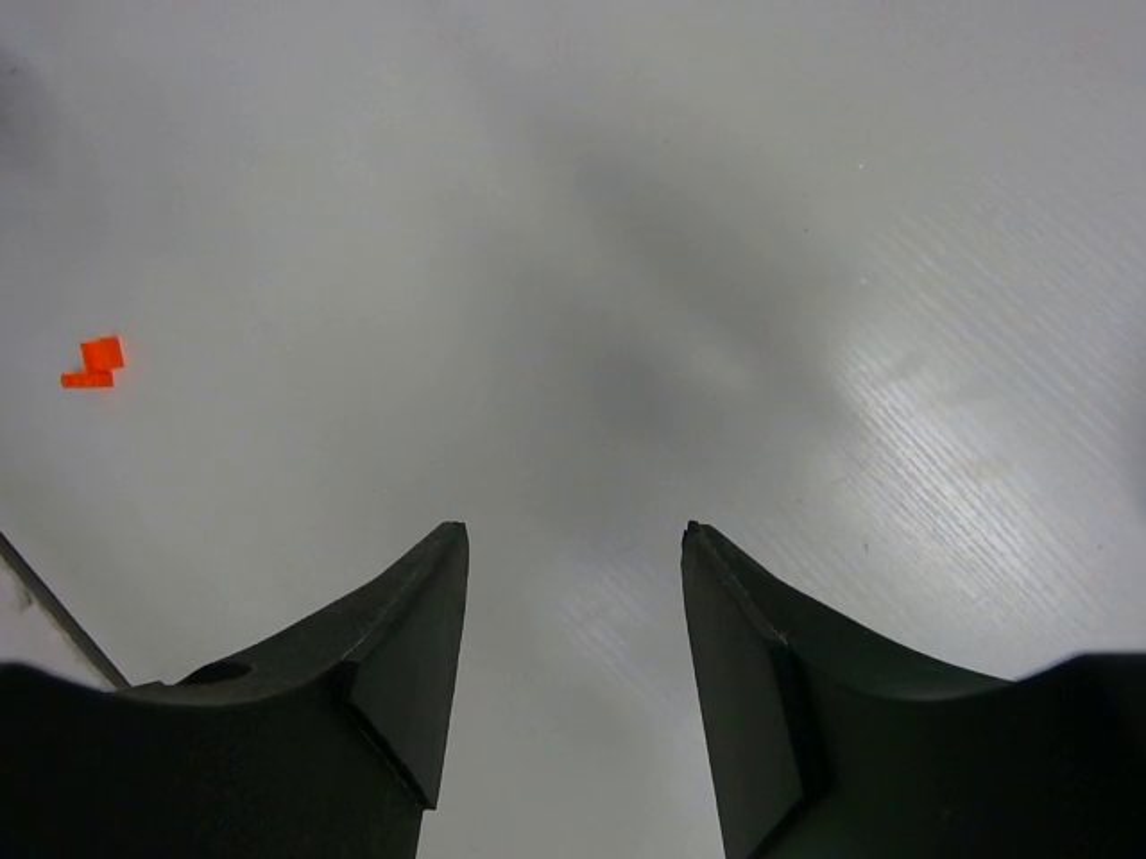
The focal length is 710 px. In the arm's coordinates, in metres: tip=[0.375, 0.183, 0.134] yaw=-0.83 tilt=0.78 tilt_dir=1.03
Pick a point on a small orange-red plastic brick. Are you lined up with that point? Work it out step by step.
Small orange-red plastic brick: at (97, 376)
Spot straight below the gripper: (674, 451)
Offset right in the picture: about -0.297 m
Offset up in the picture: about 0.031 m
Picture right, in the arm's axes = (cos(yaw), sin(yaw)) = (cos(-0.83), sin(-0.83)) = (0.675, -0.738)
Picture up, in the arm's axes = (-sin(yaw), cos(yaw)) = (0.738, 0.675)
Move = offset right * picture right + offset up * picture up = -0.297 * (0.675, -0.738) + 0.031 * (0.738, 0.675) = (-0.178, 0.240) m
New position = tip + move = (0.375, 0.183) + (-0.178, 0.240) = (0.197, 0.423) m
Length of the move = sqrt((-0.178)^2 + 0.240^2) = 0.299 m
Lined up (within 0.02 m)? 0.299 >= 0.02, so no
